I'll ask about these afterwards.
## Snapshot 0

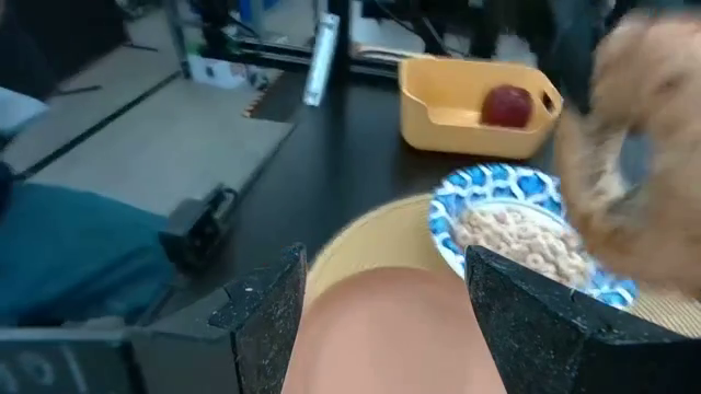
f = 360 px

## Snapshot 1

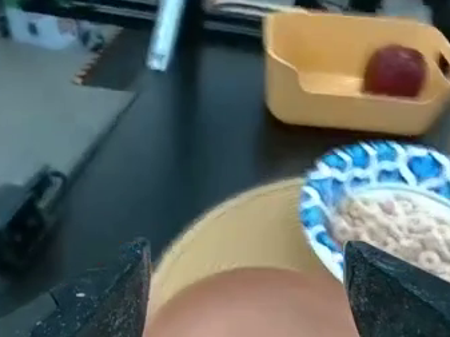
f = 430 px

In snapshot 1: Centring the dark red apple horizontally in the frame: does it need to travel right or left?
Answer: Left.
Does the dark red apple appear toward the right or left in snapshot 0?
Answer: Right.
